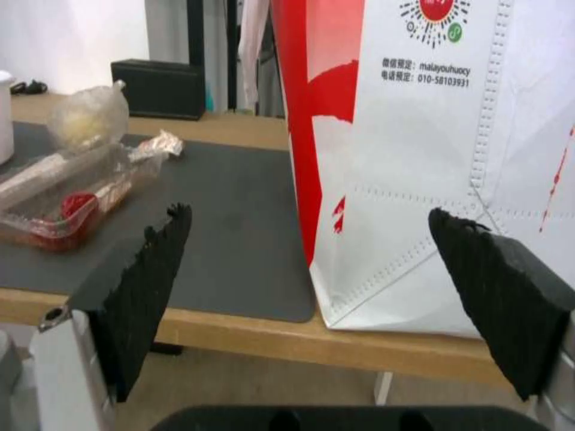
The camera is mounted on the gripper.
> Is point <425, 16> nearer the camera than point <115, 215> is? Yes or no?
yes
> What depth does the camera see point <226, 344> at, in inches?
In this image, the depth of point <226, 344> is roughly 10.1 in.
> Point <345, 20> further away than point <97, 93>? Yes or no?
no
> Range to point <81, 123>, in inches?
The camera is separated from point <81, 123> by 19.4 in.
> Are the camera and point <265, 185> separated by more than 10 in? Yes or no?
yes
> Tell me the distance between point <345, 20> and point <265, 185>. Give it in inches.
As the crow flies, point <345, 20> to point <265, 185> is 11.9 in.
